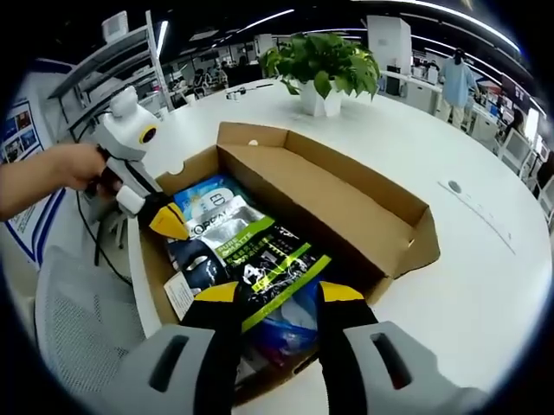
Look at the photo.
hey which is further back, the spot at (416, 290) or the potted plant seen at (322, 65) the potted plant seen at (322, 65)
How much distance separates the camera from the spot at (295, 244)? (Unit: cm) 16.8 centimeters
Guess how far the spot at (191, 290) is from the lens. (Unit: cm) 13.8 centimeters
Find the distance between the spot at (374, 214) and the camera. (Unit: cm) 20.1 centimeters
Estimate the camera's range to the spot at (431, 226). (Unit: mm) 132 millimeters
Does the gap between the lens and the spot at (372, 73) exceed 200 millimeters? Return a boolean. true
